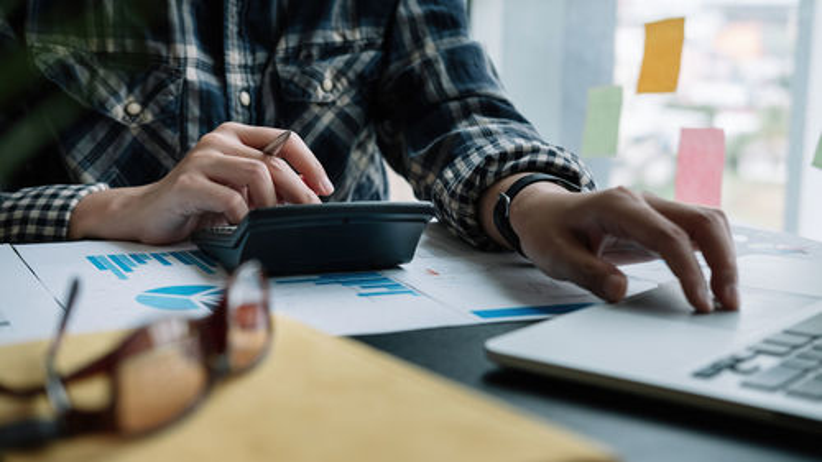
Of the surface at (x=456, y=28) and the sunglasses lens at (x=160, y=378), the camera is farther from the surface at (x=456, y=28).
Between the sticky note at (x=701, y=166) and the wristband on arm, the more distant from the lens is the sticky note.
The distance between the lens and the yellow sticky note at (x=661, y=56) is 46.0 in.
